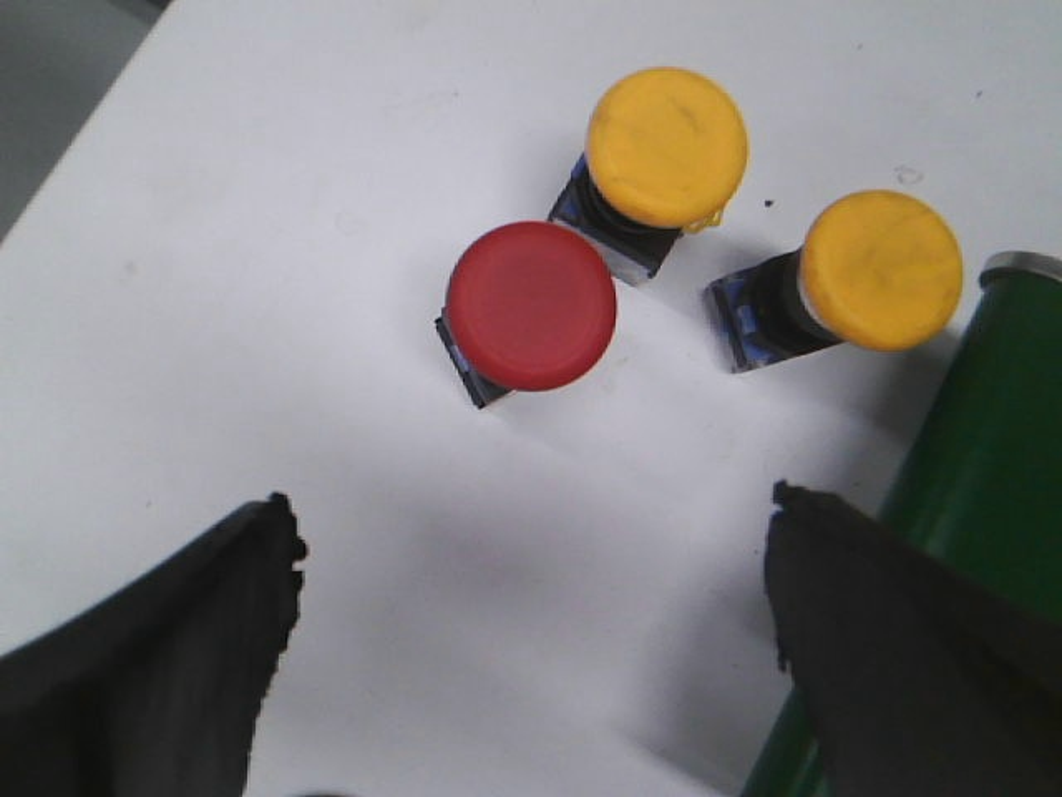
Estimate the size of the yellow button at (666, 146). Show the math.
Actual size ≈ 3.7 cm
Opposite edges: (592, 122), (743, 172)
Size in the image = sqrt((743 - 592)^2 + (172 - 122)^2) = 159 px
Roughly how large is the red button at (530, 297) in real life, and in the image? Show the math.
Actual size ≈ 3.8 cm
Opposite edges: (530, 221), (530, 389)
Size in the image = 389 - 221 = 168 px
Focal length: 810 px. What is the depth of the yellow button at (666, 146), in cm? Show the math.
Depth = focal length * actual size / size in the image = 810 * 3.7 / 159 = 18.8 cm
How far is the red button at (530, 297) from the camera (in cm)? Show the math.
Depth = focal length * actual size / size in the image = 810 * 3.8 / 168 = 18.3 cm
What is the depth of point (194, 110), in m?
0.252
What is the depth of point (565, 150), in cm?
26.2
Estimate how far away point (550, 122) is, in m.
0.263
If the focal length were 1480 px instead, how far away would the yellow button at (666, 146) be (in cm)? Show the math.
Depth = focal length * actual size / size in the image = 1480 * 3.7 / 159 = 34.4 cm
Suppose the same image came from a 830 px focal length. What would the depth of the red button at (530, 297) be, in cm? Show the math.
Depth = focal length * actual size / size in the image = 830 * 3.8 / 168 = 18.8 cm
